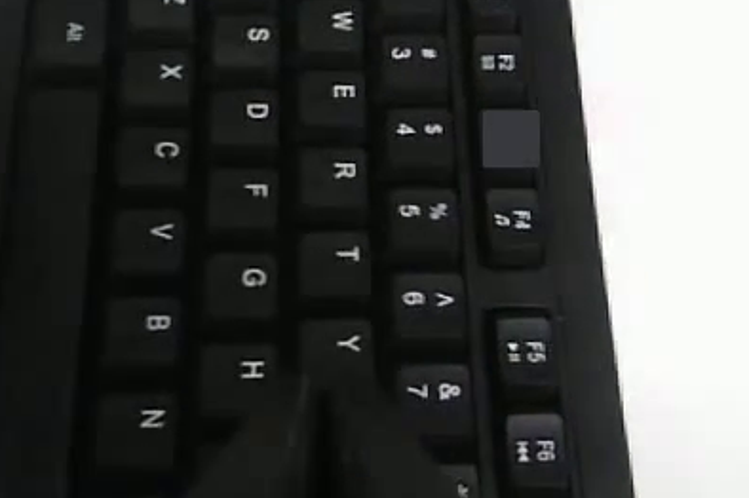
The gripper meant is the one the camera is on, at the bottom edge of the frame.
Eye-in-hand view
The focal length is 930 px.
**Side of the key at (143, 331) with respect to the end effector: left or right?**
left

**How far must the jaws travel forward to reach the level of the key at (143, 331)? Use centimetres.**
6.3 centimetres

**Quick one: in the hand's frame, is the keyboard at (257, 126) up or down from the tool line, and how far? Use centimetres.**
up: 2.4 centimetres

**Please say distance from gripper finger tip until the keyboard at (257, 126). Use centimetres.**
9.7 centimetres

